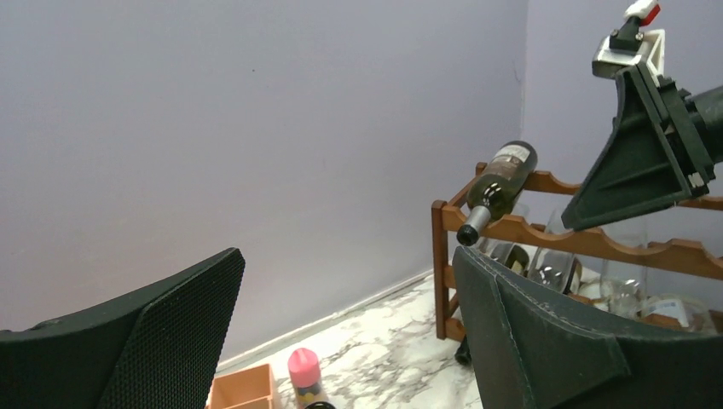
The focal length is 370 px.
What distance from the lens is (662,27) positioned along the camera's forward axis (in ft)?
2.056

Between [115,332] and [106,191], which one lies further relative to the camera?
[106,191]

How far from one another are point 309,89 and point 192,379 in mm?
559

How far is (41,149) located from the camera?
45.8 centimetres

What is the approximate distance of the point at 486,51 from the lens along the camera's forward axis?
77.5 cm

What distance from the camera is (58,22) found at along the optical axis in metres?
0.429

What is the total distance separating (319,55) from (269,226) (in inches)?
11.74

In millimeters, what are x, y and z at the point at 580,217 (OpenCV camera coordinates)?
(171, 7, 292)

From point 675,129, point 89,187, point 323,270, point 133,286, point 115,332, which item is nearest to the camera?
point 115,332

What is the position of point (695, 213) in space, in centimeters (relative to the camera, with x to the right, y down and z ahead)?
(59.8, 0.8, 66.1)

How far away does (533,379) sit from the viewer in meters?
0.083

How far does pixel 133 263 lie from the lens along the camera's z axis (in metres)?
0.555

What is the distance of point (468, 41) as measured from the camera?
2.432 feet

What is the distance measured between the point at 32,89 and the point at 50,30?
7.3 centimetres

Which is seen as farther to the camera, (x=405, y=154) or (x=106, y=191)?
(x=405, y=154)

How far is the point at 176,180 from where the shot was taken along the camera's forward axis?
21.58 inches

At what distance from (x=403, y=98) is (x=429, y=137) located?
0.108 m

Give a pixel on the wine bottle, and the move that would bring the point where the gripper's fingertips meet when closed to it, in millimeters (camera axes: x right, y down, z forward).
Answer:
(499, 181), offset (216, -62, 424)
